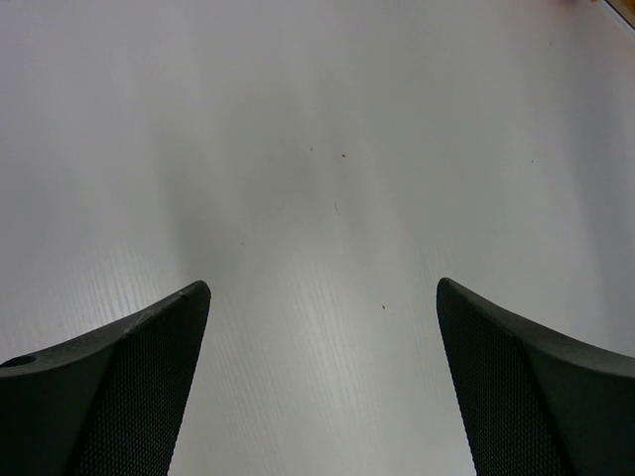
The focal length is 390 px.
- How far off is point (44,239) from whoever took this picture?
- 265mm
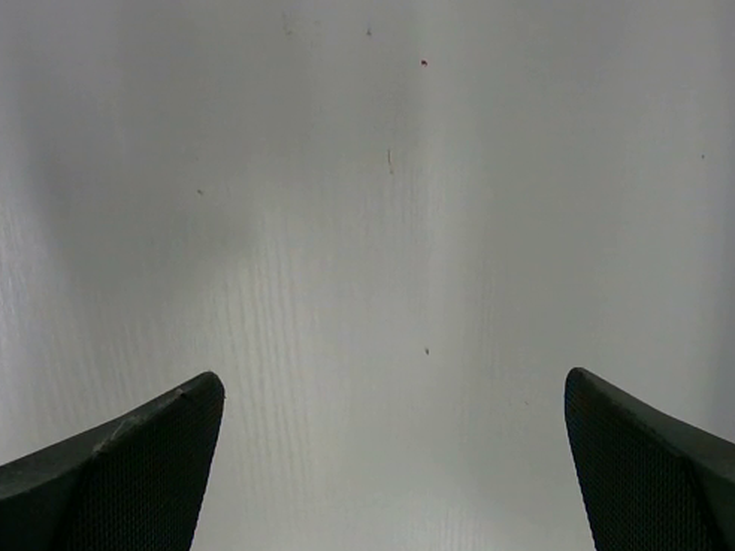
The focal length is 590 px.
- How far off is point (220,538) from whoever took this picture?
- 265mm
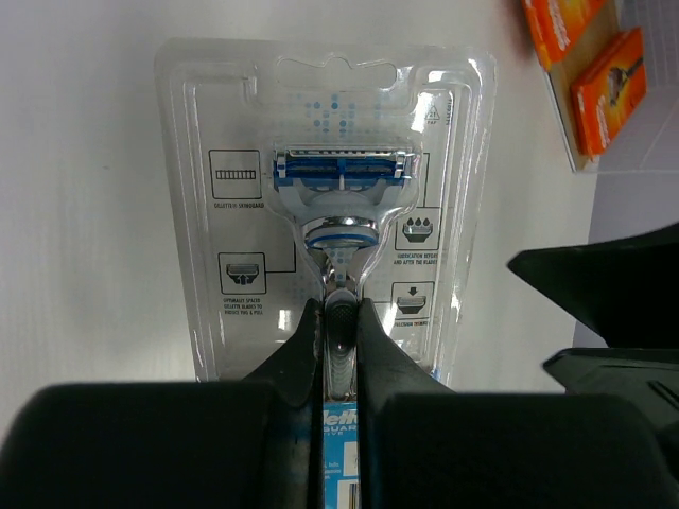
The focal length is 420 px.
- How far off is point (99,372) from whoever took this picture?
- 246mm
